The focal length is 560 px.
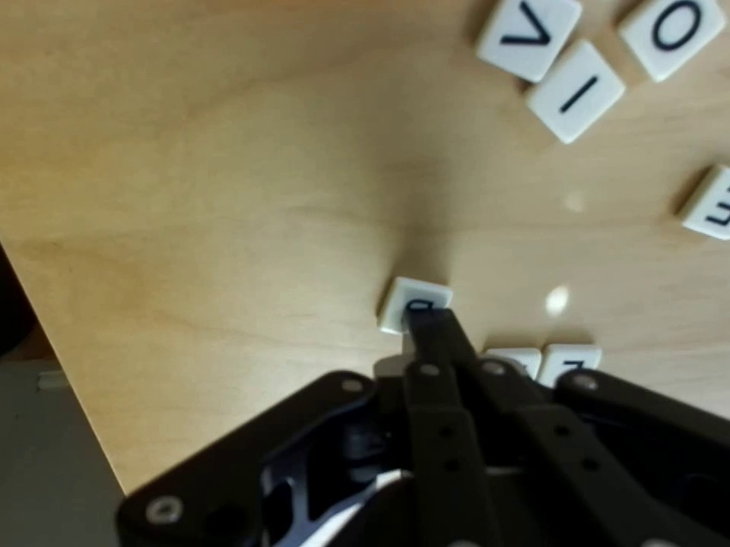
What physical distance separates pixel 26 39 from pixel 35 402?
1.05 metres

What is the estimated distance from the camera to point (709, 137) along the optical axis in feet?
0.51

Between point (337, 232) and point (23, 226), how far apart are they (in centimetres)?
8.3

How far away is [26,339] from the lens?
1042 mm

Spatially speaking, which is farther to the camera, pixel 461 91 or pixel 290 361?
pixel 290 361

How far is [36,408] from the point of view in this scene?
97.6 centimetres

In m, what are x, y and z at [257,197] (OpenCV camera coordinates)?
(-0.029, -0.020, 0.147)

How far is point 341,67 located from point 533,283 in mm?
89

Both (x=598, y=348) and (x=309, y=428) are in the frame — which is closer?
(x=309, y=428)

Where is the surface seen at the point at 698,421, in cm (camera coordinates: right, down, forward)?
(6.3, 2.8, 11.0)

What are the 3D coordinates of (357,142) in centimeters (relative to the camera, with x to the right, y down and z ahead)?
(-0.2, -3.3, 14.3)

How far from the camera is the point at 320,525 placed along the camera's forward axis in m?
0.11

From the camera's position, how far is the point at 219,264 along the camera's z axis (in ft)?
0.51

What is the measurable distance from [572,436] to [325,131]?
8.9 centimetres

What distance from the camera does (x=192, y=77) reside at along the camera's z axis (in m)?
0.13

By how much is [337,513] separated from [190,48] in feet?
0.35

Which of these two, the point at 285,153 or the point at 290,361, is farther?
the point at 290,361

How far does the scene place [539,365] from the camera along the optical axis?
0.19 meters

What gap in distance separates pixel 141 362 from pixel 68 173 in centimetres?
6.4

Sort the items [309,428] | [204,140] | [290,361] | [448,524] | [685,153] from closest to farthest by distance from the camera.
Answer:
[448,524] < [309,428] < [204,140] < [685,153] < [290,361]

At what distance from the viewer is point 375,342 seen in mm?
180

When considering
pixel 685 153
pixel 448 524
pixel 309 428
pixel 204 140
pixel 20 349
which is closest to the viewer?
pixel 448 524

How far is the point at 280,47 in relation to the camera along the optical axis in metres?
0.13
